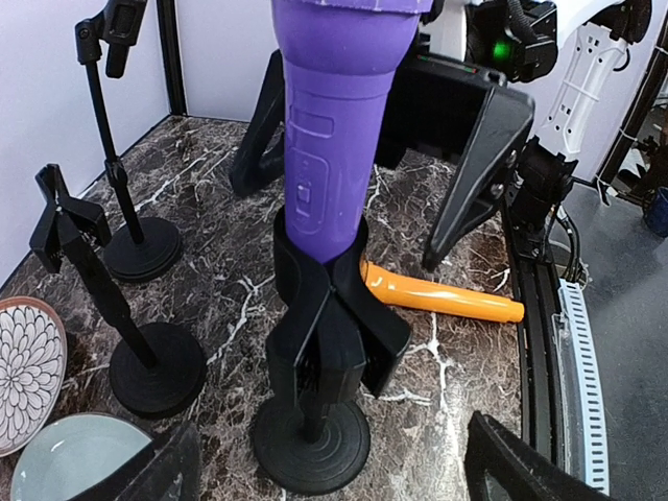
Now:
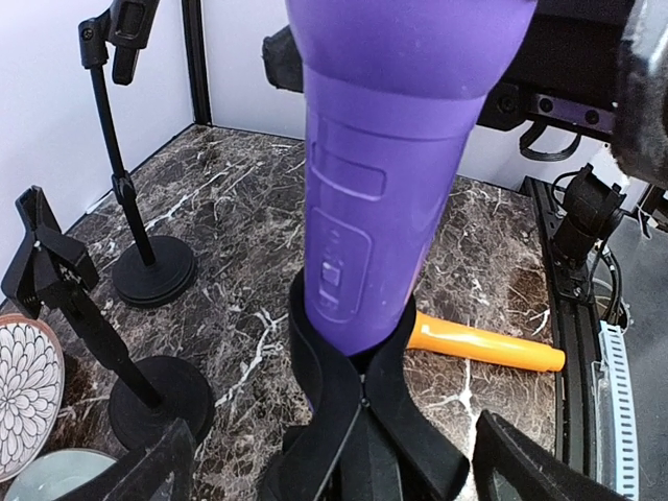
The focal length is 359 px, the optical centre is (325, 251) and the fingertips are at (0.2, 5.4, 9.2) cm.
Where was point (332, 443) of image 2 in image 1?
[310, 313]
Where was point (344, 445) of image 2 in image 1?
[319, 315]
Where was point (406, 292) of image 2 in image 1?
[357, 214]
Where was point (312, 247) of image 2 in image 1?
[287, 176]
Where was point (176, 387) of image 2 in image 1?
[171, 349]
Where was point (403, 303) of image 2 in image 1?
[356, 222]
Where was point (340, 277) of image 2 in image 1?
[310, 194]
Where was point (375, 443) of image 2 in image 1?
[342, 316]
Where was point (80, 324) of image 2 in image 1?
[92, 280]
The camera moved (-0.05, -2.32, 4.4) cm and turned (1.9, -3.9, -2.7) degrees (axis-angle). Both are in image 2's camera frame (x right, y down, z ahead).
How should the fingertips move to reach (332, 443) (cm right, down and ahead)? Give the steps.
Same point in image 1: (310, 313)
Lens distortion: too large to triangulate
Depth by eye ≈ 8.3 cm
Right of the camera ≈ 0.2 cm
Down from the camera ≈ 4.9 cm
From the fingertips = (right, down, depth) - fingertips = (0.2, 4.9, 8.3) - (0.2, 5.4, 9.2) = (0.0, -0.5, -0.9) cm
If I closed now, would that point be between the fingertips? yes
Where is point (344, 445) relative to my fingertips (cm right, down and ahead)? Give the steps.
Same point in image 1: (319, 315)
Lens distortion: too large to triangulate
Depth by eye ≈ 8.6 cm
Right of the camera ≈ 0.5 cm
Down from the camera ≈ 5.1 cm
From the fingertips = (right, down, depth) - fingertips = (0.5, 5.1, 8.6) - (0.2, 5.4, 9.2) = (0.3, -0.3, -0.6) cm
If I closed now, would that point be between the fingertips? yes
